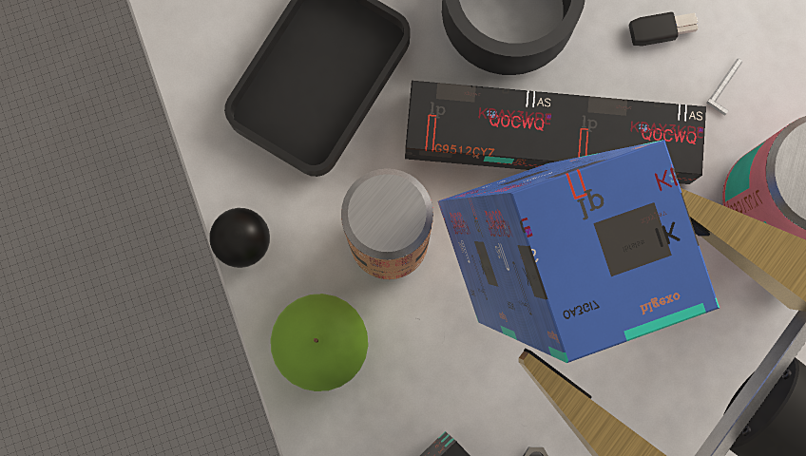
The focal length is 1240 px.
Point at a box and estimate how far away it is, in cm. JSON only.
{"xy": [544, 127], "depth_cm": 81.4}
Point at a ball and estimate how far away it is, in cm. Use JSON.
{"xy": [239, 237], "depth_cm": 80.2}
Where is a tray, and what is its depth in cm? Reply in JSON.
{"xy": [317, 79], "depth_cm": 85.3}
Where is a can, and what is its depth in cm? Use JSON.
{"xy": [387, 222], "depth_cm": 70.8}
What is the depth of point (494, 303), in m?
0.625
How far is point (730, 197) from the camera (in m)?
0.821
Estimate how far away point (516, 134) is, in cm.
81.4
